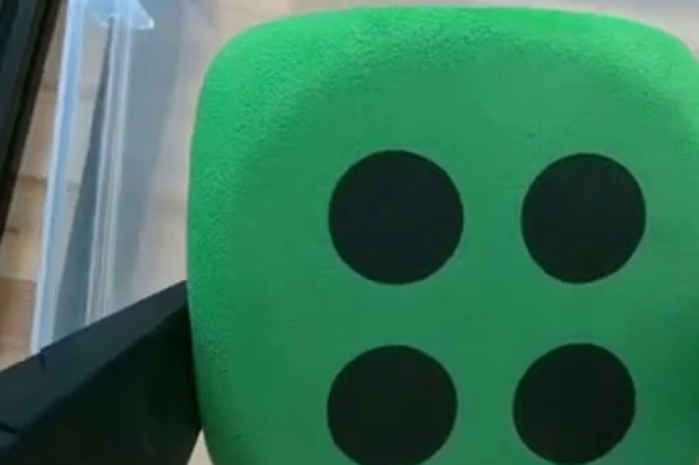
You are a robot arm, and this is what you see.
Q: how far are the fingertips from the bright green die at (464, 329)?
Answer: 25 mm away.
